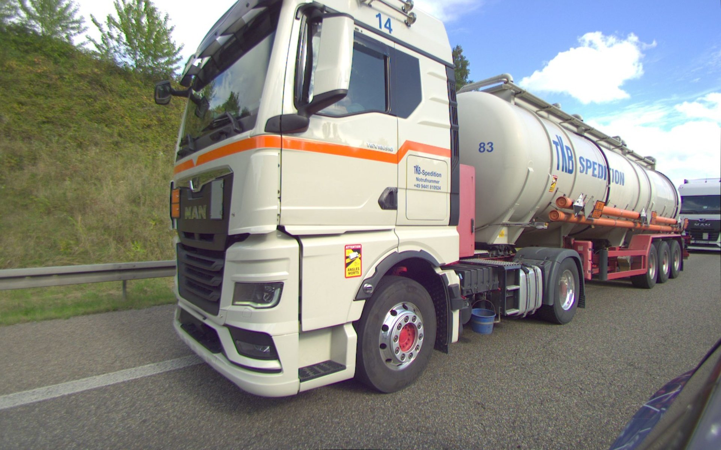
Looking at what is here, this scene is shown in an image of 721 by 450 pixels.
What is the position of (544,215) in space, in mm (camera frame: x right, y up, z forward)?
(3164, 80, 6244)

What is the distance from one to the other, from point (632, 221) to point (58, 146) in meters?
17.0

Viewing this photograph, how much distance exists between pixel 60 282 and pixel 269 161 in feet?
18.6

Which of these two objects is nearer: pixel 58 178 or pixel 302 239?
pixel 302 239

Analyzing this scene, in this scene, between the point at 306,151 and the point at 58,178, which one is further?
the point at 58,178

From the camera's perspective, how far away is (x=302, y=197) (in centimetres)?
266

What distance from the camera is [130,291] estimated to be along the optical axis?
697cm

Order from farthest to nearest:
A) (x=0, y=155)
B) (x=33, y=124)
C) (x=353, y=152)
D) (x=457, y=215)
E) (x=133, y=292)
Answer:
(x=33, y=124) → (x=0, y=155) → (x=133, y=292) → (x=457, y=215) → (x=353, y=152)

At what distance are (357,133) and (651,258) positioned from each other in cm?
942

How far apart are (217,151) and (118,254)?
885cm

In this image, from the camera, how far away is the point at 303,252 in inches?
111

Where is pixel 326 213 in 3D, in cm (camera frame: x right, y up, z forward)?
(-21, 5, 278)

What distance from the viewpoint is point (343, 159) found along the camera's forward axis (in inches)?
112

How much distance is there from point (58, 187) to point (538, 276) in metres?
13.4

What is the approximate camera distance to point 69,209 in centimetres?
1058

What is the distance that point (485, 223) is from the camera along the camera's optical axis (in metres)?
5.61

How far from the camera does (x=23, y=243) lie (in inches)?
353

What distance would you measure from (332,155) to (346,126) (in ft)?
0.86

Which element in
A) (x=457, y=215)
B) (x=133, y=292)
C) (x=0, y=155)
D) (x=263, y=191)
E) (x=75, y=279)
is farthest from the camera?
(x=0, y=155)

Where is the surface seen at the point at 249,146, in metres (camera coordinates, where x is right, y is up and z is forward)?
(-0.76, 0.52, 2.68)

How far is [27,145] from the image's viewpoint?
12.5 meters

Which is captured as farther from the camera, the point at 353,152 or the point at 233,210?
the point at 353,152

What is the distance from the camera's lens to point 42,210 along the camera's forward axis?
33.9 feet
